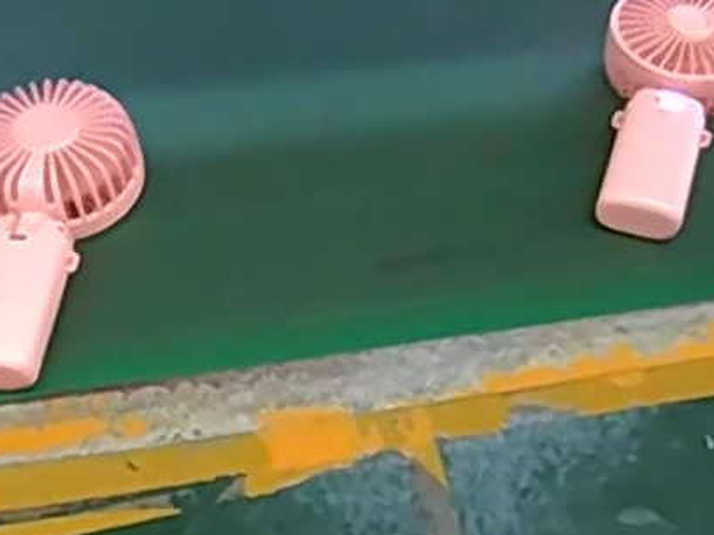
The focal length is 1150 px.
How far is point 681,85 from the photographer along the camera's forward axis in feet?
2.139

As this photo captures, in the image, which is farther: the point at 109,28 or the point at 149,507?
the point at 109,28

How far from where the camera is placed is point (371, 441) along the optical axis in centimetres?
51.7

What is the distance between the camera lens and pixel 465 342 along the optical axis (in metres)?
0.559

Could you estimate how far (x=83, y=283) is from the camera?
584 millimetres

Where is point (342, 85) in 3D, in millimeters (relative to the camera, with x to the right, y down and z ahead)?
(-8, -108, 696)

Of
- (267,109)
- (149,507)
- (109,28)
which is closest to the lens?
(149,507)

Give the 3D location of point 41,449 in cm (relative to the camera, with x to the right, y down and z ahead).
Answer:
(-14.1, 8.2, 51.3)

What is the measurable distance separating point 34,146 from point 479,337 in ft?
0.811

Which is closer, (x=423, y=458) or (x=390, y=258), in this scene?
(x=423, y=458)

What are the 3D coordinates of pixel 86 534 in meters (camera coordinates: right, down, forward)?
(-0.115, 0.113, 0.484)

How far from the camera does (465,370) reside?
54.6 cm

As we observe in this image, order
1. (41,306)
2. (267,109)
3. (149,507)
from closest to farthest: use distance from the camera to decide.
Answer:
(149,507) < (41,306) < (267,109)

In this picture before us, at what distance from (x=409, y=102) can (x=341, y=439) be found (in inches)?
9.50

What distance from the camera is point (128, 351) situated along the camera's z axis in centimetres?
55.6

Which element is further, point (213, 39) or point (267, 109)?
point (213, 39)

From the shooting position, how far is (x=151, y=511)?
0.491 meters

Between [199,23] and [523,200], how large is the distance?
0.259 m

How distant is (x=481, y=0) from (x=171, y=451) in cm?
39.0

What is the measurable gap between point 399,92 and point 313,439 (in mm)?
254

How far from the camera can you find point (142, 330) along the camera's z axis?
0.564 meters

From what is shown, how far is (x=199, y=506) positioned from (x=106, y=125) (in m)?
0.221

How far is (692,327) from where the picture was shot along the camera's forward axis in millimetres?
561
